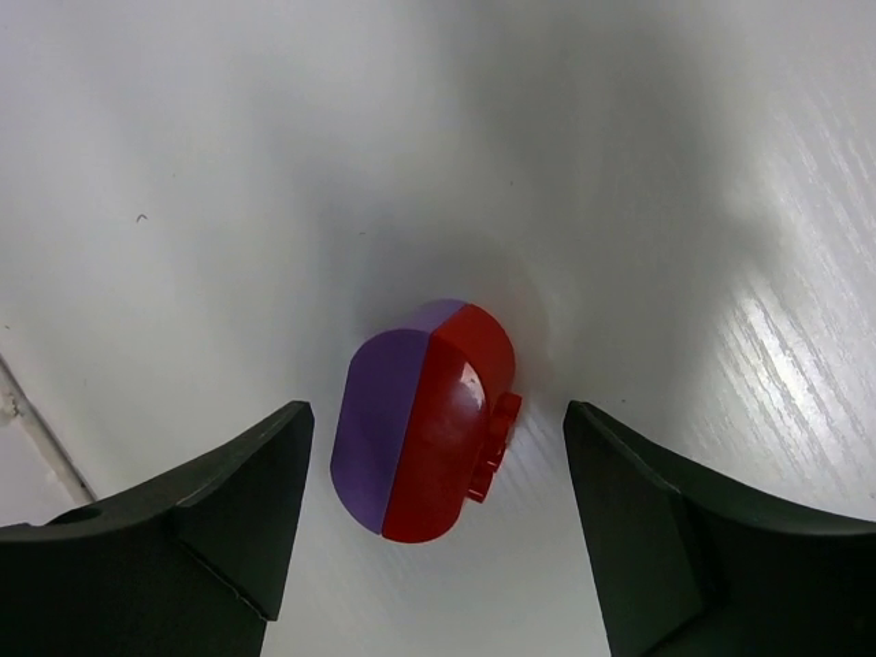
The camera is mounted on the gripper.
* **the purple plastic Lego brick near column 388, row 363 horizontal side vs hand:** left
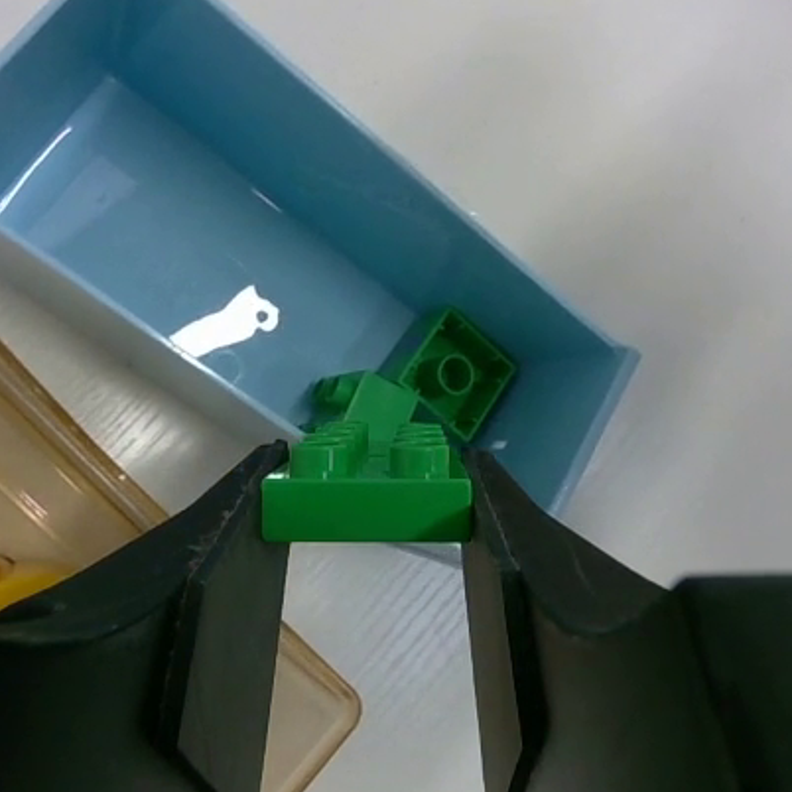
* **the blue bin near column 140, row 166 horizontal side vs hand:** left
